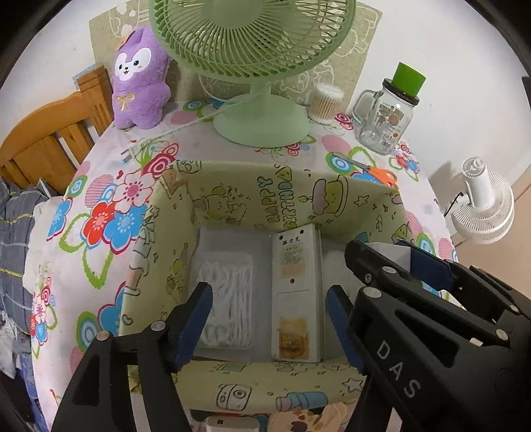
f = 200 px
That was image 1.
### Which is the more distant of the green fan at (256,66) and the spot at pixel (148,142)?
spot at pixel (148,142)

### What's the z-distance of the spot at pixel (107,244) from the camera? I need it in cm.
19.8

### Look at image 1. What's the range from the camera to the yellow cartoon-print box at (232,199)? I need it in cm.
16.9

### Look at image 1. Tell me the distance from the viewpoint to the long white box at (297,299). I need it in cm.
16.6

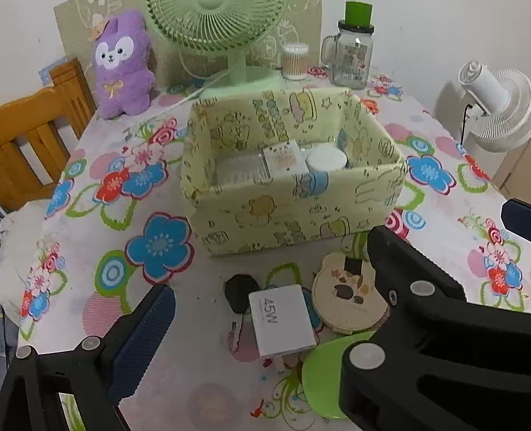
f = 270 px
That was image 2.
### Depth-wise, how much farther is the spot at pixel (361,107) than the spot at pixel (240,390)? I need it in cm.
8.3

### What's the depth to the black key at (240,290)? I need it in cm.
25.1

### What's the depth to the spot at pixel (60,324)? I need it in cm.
22.8

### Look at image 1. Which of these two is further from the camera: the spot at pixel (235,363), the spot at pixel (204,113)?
spot at pixel (204,113)

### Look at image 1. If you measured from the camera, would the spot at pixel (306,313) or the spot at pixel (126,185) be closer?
spot at pixel (306,313)

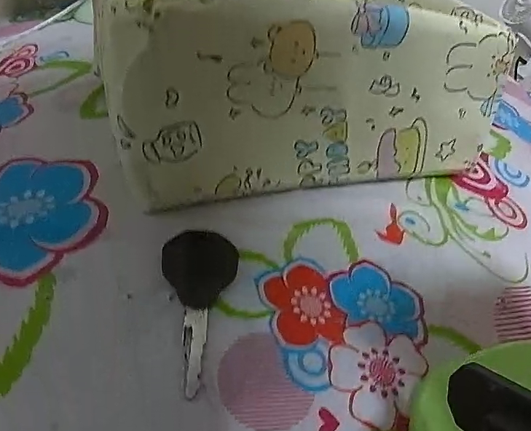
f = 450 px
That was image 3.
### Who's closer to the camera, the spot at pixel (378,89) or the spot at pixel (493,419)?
spot at pixel (493,419)

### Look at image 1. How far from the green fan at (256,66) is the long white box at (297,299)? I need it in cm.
23.8

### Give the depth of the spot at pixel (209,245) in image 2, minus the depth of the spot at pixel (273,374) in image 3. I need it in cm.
10.7

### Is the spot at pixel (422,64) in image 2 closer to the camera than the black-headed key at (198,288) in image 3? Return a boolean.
False

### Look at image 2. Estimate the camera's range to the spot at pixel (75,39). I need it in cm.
40.2

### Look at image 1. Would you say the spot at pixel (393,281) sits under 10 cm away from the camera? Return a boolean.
True

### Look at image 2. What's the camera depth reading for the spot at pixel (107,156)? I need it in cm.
40.6

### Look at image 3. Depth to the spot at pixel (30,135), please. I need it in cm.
25.1

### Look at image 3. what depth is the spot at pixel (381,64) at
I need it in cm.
18.1

